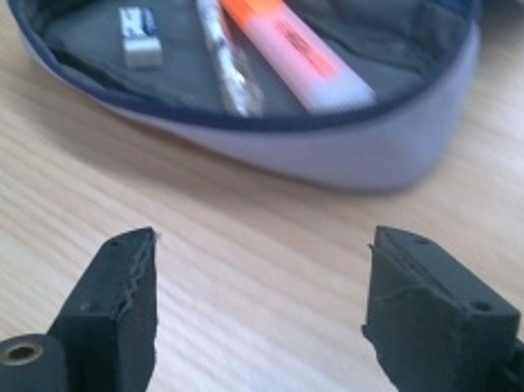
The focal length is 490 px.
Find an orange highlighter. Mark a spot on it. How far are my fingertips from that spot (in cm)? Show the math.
Where the fingertips would meet: at (261, 265), depth ≈ 11.2 cm
Orange highlighter: at (328, 86), depth ≈ 19.9 cm
Forward = object depth - fingertip depth = 19.9 - 11.2 = 8.7 cm
Right of the fingertips ≈ 3.4 cm
Down from the fingertips ≈ -6.8 cm
Total distance = √(forward² + right² + down²) = √(8.7² + 3.4² + (-6.8)²) = 11.6 cm
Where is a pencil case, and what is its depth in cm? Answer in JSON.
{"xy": [393, 16], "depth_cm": 23.4}
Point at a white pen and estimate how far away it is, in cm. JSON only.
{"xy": [242, 97], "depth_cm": 19.7}
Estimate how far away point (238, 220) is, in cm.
18.4
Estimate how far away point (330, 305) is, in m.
0.159
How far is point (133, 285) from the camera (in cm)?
8.0
